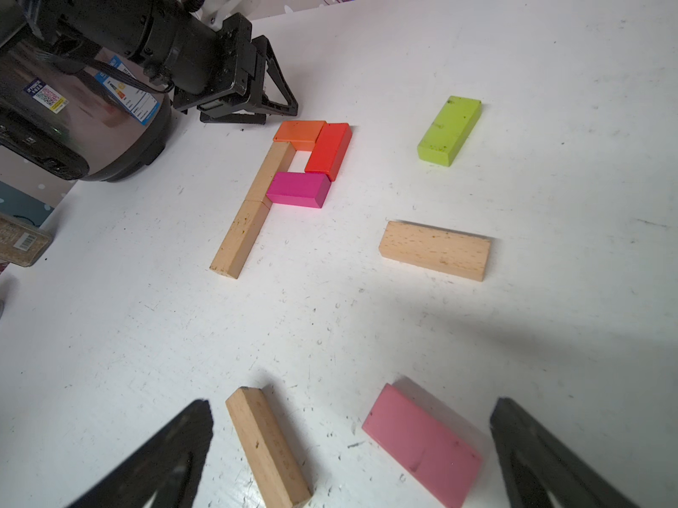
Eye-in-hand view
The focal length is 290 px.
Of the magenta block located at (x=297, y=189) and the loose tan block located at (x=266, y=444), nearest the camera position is the loose tan block.
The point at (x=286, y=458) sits 7.2 inches from the camera.
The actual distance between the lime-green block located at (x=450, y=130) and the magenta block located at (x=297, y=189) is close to 5.8 inches.
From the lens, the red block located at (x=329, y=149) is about 11.3 inches away.
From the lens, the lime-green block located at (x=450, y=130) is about 9.4 inches away.
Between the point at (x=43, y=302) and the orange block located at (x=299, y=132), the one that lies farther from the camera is the point at (x=43, y=302).
